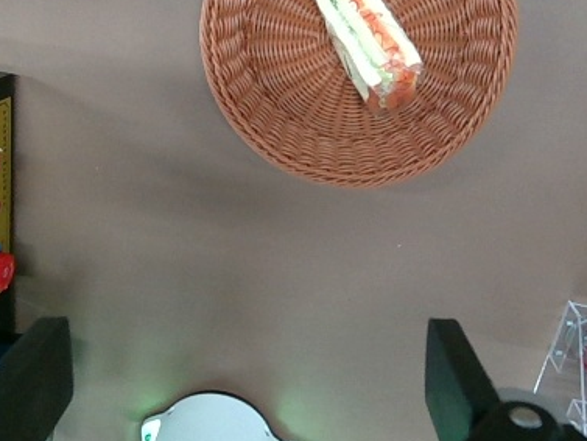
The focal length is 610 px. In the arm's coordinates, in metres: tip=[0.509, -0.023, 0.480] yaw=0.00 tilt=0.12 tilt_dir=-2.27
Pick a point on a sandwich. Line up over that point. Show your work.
Sandwich: pixel (368, 36)
Spot straight below the gripper: (319, 67)
Gap right in the picture ≈ 0.045 m
Gap up in the picture ≈ 0.040 m
Picture right, in the arm's axes = (cos(yaw), sin(yaw)) = (cos(0.00), sin(0.00)) = (1.000, 0.000)
Picture up, in the arm's axes = (-sin(yaw), cos(yaw)) = (0.000, 1.000)
Move = gap right * picture right + gap up * picture up = 0.045 * (1.000, 0.000) + 0.040 * (0.000, 1.000) = (0.045, 0.040) m
Target = tip + move = (0.509, -0.023) + (0.045, 0.040) = (0.554, 0.017) m
Length of the move = sqrt(0.045^2 + 0.040^2) = 0.060 m
Lined up to begin with (within 0.02 m)? 0.060 >= 0.02, so no
